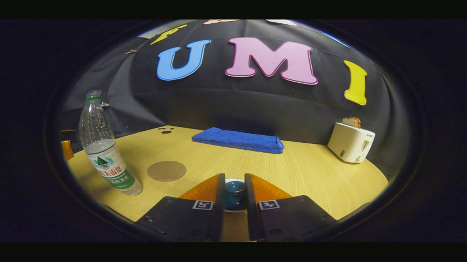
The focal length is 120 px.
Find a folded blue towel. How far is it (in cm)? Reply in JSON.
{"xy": [239, 140], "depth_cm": 42.7}
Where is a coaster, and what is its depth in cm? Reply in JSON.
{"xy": [166, 170], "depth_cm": 22.7}
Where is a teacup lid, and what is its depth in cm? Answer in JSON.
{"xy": [234, 189], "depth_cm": 11.0}
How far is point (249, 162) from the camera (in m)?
0.31
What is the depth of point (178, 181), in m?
0.20
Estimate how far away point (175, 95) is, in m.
0.53
